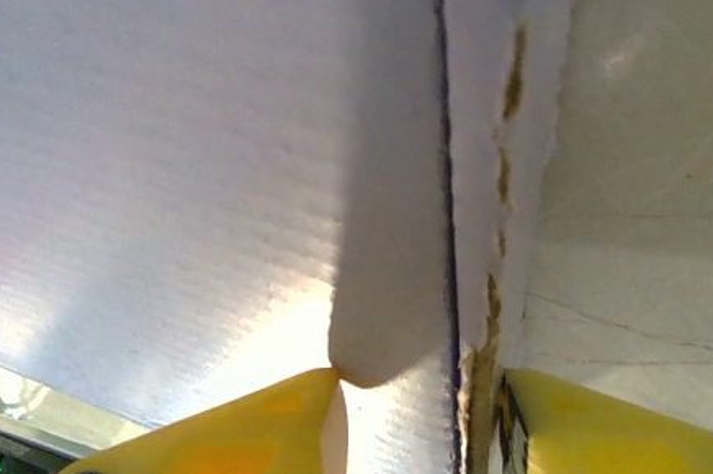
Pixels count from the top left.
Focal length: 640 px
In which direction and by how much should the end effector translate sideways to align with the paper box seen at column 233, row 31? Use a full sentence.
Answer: I need to move sideways to line up with the paper box, and the move is 2.0cm to the left.
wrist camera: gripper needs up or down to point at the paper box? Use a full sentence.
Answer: In the gripper's camera frame, the direction toward the paper box is up.
